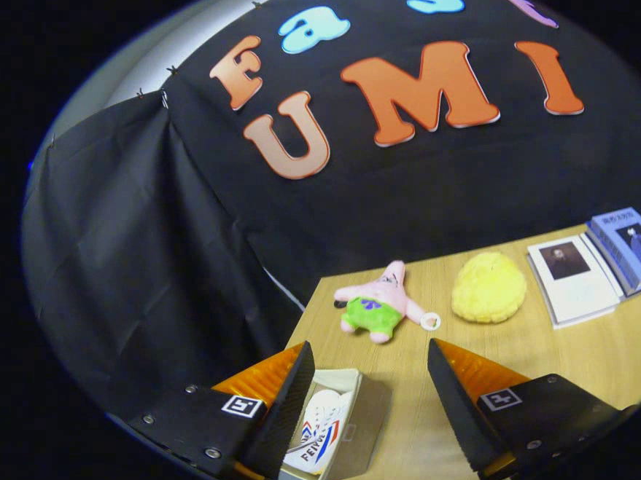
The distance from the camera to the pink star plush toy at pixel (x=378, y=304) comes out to 56.5 centimetres.
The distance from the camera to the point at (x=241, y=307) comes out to 110.1 centimetres.
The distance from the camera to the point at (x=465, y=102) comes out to 45.0 centimetres.
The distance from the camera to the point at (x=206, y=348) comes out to 85.7 centimetres.
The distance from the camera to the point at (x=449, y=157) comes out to 58.0 centimetres.
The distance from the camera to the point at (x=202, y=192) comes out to 106.1 centimetres.
